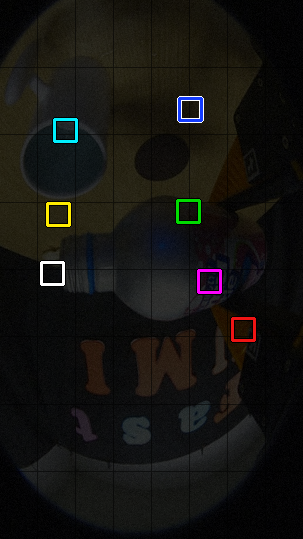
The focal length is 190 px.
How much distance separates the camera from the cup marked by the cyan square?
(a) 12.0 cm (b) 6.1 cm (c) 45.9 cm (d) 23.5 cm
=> (a) 12.0 cm
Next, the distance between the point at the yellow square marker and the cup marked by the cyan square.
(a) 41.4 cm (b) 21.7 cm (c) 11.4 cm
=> (b) 21.7 cm
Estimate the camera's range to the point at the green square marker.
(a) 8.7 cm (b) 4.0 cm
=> (a) 8.7 cm
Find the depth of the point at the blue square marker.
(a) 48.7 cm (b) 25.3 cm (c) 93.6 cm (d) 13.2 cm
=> (d) 13.2 cm
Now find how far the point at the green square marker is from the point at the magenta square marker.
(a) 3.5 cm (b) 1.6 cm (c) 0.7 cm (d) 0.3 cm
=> (a) 3.5 cm
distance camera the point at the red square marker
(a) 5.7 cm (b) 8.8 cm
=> (b) 8.8 cm
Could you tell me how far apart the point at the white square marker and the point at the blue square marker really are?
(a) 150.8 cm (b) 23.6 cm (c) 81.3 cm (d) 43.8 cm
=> (c) 81.3 cm
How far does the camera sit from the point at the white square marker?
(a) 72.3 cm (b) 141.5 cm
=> (a) 72.3 cm
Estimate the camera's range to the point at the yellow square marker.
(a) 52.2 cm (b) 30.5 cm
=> (b) 30.5 cm
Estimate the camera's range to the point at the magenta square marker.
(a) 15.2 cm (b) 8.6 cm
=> (b) 8.6 cm
